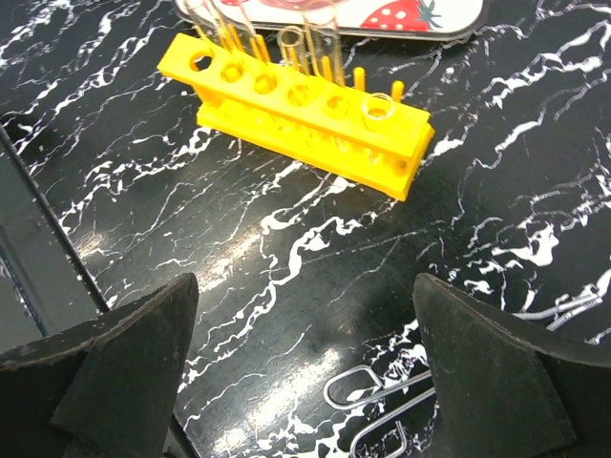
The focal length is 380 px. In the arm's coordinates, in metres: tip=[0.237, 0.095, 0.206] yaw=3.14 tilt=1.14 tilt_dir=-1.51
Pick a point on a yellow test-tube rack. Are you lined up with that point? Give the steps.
Yellow test-tube rack: at (368, 138)
Spot straight below the gripper: (336, 311)
Gap right in the image ≈ 0.032 m
Gap up in the image ≈ 0.120 m
Image right, in the arm's axes = (cos(yaw), sin(yaw)) = (cos(3.14), sin(3.14)) = (-1.000, 0.002)
Image up, in the arm's axes = (-sin(yaw), cos(yaw)) = (-0.002, -1.000)
Move = gap right × image right + gap up × image up = 0.032 × (-1.000, 0.002) + 0.120 × (-0.002, -1.000) = (-0.032, -0.120) m
New position = tip + move = (0.237, 0.095) + (-0.032, -0.120) = (0.205, -0.025) m
Length of the move = √((-0.032)² + (-0.120)²) = 0.124 m
Lined up (within 0.02 m)? 0.124 ≥ 0.02, so no
